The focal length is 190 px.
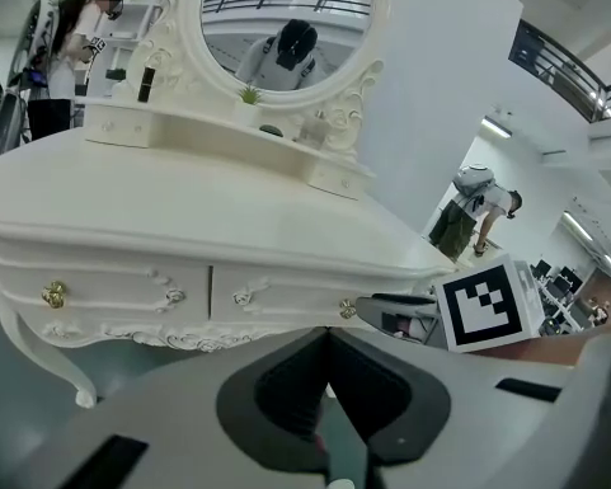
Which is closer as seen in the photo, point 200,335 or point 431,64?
point 200,335

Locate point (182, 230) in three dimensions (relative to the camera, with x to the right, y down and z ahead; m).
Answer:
(-0.127, -0.013, 0.184)

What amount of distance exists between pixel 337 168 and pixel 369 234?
0.208 m

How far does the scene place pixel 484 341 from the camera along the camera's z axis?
9.5cm

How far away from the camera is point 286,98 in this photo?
0.416 m

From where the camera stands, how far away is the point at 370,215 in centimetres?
45.7

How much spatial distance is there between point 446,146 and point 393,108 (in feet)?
0.917

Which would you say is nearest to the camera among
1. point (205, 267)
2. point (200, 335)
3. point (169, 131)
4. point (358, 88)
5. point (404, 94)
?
point (205, 267)

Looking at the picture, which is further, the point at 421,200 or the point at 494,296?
the point at 421,200

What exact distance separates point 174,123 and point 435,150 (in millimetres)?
884

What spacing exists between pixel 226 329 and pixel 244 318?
39 mm

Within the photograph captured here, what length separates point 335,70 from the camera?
41.0 cm

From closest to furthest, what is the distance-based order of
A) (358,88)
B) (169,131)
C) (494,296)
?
(494,296), (169,131), (358,88)

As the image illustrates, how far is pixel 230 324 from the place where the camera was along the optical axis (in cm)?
27.9

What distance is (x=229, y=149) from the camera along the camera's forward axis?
0.425m

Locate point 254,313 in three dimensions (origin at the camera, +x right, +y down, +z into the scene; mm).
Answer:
(-76, 101, 276)

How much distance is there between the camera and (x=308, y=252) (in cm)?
23.0

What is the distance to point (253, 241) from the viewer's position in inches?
8.34

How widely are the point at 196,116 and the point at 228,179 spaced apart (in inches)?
6.13

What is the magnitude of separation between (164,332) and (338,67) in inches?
27.70

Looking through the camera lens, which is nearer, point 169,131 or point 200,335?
point 200,335

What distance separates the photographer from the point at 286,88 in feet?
1.392

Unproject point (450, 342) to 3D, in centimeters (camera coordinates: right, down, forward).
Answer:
(10.9, 7.9, 11.5)
